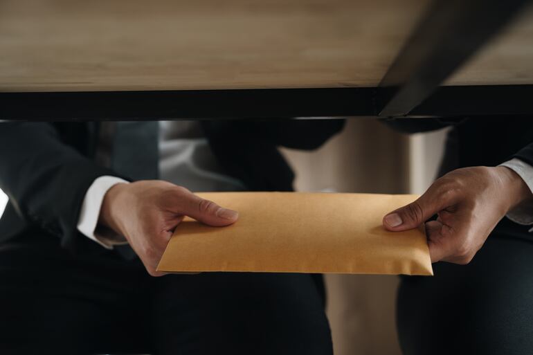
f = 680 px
At what distance from the camera does the shirt cuff at [94, 213] appear?
a. 7.7 cm b. 72.3 cm c. 34.3 cm d. 16.2 cm
b
At what distance from the camera does the brown paper envelope at [300, 236] appear?
a. 85.8 cm b. 59.3 cm
b
Not the length, the width: how wide is the shirt cuff at [94, 213]?
a. 10.7 cm b. 7.1 cm
b
Can u tell how long the brown paper envelope at [300, 236] is
a. 21.9 cm b. 44.6 cm c. 31.3 cm
a
